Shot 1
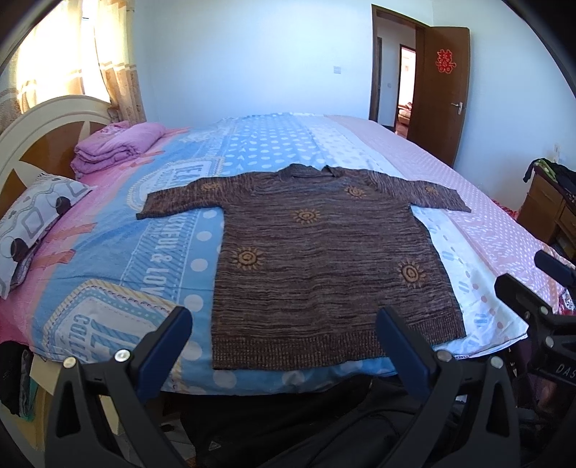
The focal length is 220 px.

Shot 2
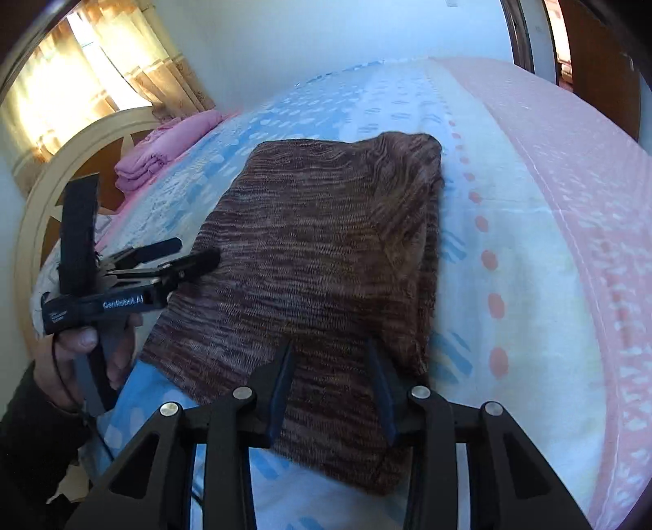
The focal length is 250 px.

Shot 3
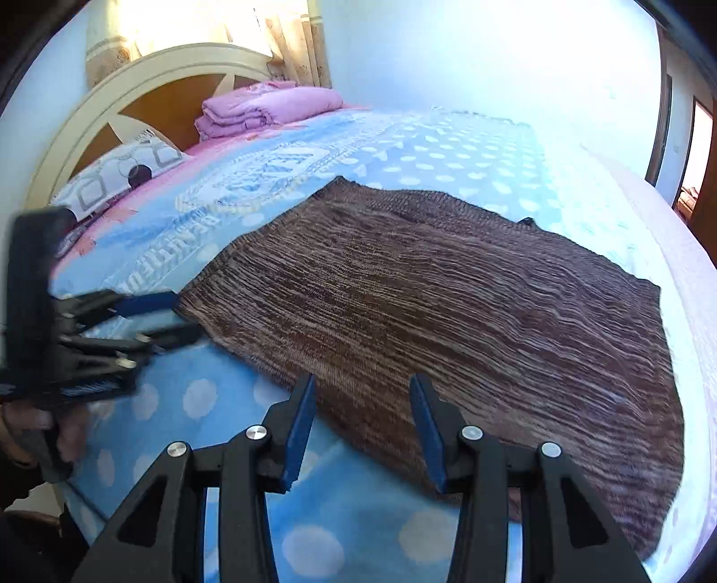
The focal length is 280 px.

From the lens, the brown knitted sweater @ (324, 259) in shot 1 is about 344 millimeters away.
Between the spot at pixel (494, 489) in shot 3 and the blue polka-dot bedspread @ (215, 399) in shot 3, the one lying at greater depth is the blue polka-dot bedspread @ (215, 399) in shot 3.
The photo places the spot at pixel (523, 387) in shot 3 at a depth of 136 millimeters.
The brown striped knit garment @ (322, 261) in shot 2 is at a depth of 142 millimeters.
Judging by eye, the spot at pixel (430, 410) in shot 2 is 65 millimeters from the camera.
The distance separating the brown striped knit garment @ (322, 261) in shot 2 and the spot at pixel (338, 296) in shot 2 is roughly 25 millimeters.
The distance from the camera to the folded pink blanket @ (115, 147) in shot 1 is 801 millimeters.
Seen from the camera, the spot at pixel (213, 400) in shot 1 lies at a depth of 232 millimeters.
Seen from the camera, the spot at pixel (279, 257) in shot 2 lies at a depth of 157 millimeters.
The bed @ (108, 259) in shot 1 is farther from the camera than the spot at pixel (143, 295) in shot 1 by 49 millimeters.
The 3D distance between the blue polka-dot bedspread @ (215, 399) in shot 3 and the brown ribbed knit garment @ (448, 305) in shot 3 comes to 163 millimeters.
